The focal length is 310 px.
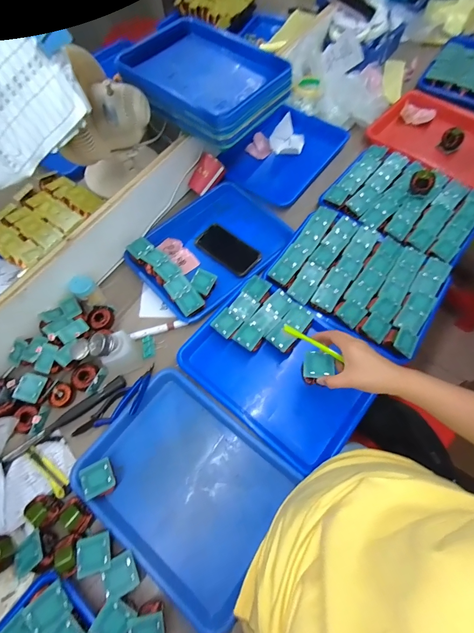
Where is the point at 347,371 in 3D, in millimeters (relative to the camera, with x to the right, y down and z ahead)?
(151, 76, 424)

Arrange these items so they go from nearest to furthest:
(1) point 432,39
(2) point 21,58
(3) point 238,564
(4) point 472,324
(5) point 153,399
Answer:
(2) point 21,58 < (3) point 238,564 < (5) point 153,399 < (1) point 432,39 < (4) point 472,324

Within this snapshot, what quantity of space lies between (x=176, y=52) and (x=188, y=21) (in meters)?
0.108

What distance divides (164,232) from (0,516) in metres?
0.614

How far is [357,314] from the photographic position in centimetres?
59.6

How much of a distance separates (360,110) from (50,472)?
3.701 feet

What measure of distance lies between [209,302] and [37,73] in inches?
18.05

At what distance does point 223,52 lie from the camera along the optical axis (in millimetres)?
732

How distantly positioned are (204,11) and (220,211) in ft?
3.370

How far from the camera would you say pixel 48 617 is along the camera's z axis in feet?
1.374

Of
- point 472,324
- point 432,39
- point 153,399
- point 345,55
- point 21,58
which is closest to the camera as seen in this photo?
point 21,58

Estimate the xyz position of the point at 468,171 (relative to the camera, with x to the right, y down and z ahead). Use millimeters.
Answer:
(719, -450, 961)

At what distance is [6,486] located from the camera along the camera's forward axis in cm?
50.1

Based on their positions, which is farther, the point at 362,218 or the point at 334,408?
the point at 362,218

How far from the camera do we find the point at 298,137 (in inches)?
35.02

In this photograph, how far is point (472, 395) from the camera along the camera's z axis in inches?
13.87

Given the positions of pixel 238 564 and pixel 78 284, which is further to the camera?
pixel 78 284

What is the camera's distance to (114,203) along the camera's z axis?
62.4cm

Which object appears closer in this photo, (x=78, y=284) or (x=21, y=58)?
(x=21, y=58)

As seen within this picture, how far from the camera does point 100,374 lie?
58.9cm

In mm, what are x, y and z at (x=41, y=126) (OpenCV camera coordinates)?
(-146, -141, 230)

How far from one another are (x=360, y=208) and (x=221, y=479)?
63.9 centimetres

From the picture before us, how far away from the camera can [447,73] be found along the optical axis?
3.146ft
